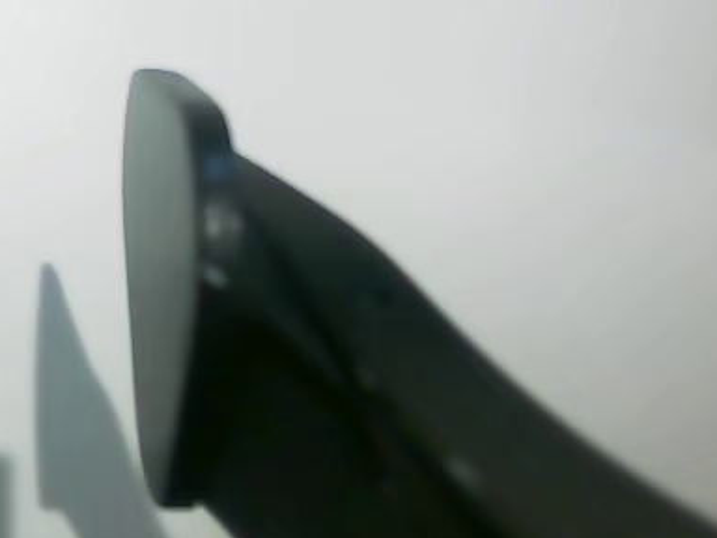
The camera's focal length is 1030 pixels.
If you measured straight from the surface at column 536, row 114 to the surface at column 370, row 423 with a ruler, what would you get? In centimetres, please. Number only. -> 17.5
Guess how far the surface at column 75, row 75 is from the lens. In centimetres, please. Number only. -> 19.4
In terms of distance to the camera, which is greater: the surface at column 230, row 40 or the surface at column 598, row 219? -> surface at column 598, row 219
Compute the norm of the vector from the surface at column 75, row 75 to the surface at column 10, row 178. In centimetres, please. Number only. -> 2.4
Which lies at the greater depth: the surface at column 370, row 423 or the surface at column 10, row 178? -> surface at column 10, row 178
Find the real distance, not the image one, between the surface at column 38, row 167 and the surface at column 230, row 40. In centimetres, please. Number only. -> 4.7
is the surface at column 38, row 167 behind the surface at column 536, row 114 depth-wise
Answer yes or no. -> No.
